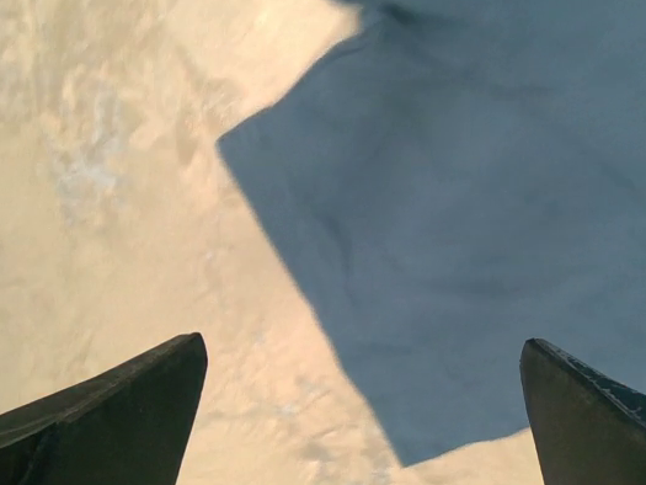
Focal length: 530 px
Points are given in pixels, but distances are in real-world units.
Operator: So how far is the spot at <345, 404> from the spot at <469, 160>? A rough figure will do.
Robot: Roughly 15cm
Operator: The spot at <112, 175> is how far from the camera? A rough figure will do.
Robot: Roughly 27cm
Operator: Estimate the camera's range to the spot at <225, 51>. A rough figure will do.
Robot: Roughly 23cm
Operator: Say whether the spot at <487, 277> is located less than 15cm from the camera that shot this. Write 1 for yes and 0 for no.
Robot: 0
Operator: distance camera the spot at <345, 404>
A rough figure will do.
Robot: Roughly 29cm
